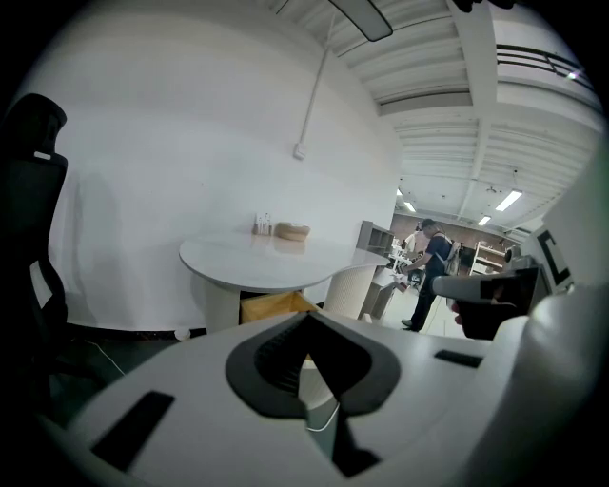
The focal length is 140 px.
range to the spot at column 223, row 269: 0.291 m
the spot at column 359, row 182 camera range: 1.290 m
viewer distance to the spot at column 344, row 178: 1.157 m
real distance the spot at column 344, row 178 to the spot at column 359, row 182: 0.230 m
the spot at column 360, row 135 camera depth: 1.144 m
